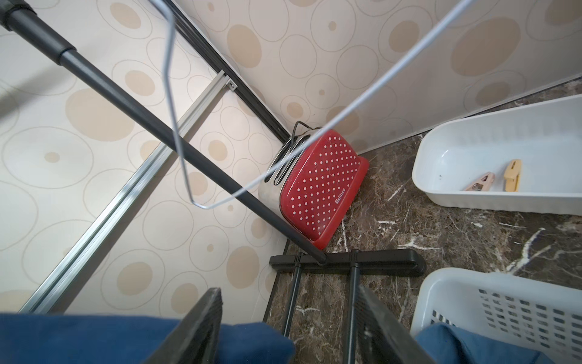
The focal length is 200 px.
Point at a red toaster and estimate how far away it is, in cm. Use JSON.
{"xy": [310, 190], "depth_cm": 48.0}
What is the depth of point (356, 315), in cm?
9.4
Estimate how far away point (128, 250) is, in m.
0.409
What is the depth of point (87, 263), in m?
0.348
